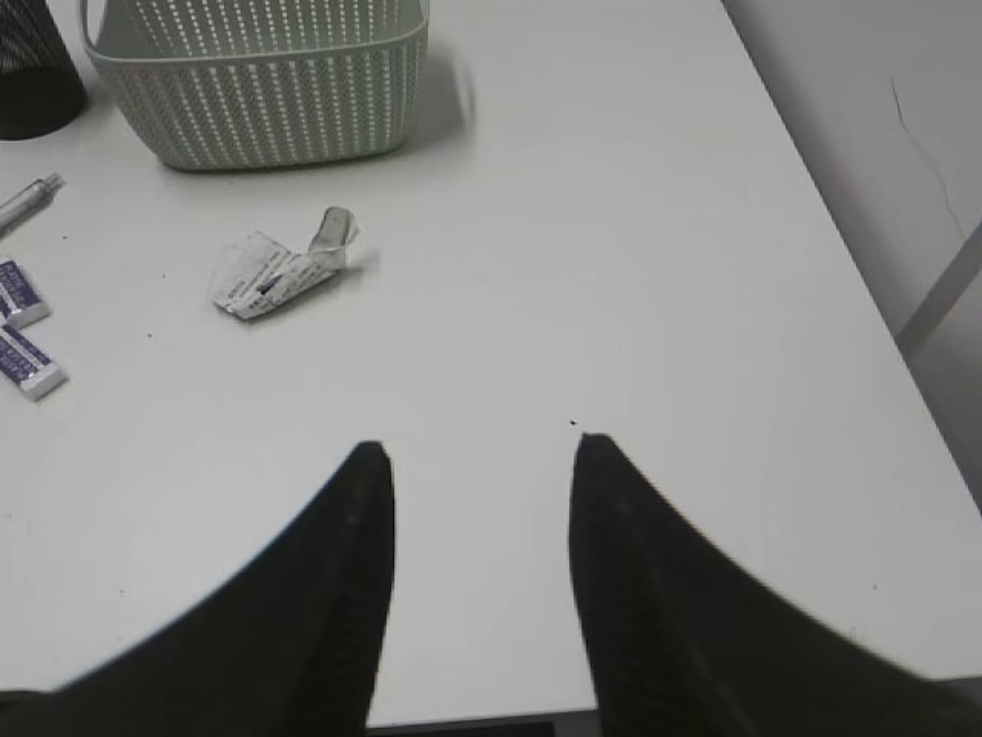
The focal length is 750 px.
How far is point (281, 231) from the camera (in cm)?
47.4
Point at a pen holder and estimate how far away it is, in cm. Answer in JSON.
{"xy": [42, 92], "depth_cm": 51.5}
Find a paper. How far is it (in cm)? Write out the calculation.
Pixel: (261, 275)
Edges: (212, 300), (355, 219)
Apparent span = √((355 − 212)² + (300 − 219)²) = 164 px
Real span ≈ 9.5 cm
Depth = focal length × real span / apparent span = 750 × 9.5 / 164 = 43.4 cm
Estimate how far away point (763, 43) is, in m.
0.63
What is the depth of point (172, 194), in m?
0.49
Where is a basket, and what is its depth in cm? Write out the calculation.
Pixel: (223, 83)
Edges: (106, 85), (418, 85)
Apparent span = 418 − 106 = 312 px
Real span ≈ 18.4 cm
Depth = focal length × real span / apparent span = 750 × 18.4 / 312 = 44.2 cm
